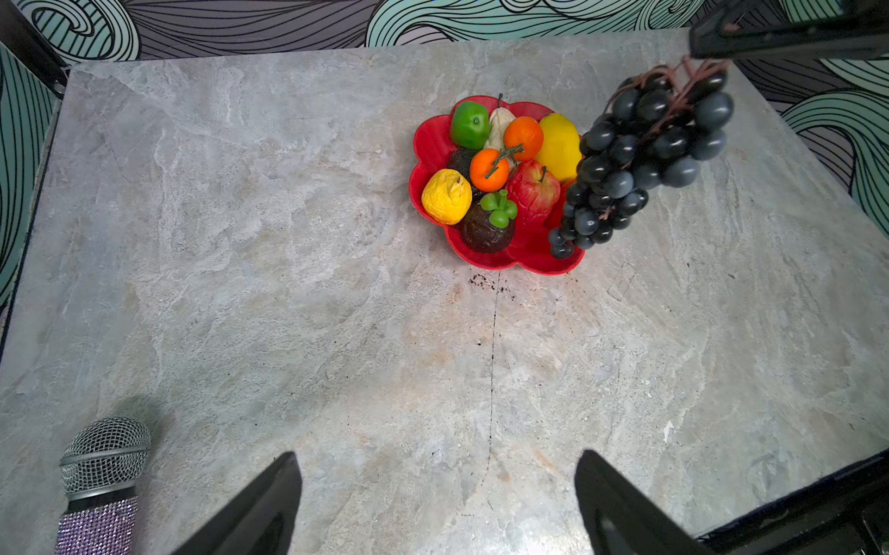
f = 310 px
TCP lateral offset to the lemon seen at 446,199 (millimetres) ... 13 right
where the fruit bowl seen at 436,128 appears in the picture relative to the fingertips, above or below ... above
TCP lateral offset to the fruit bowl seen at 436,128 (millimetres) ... 4 right
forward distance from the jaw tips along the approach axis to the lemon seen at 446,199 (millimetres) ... 268
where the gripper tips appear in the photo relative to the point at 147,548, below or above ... above
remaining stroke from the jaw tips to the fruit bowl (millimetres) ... 381
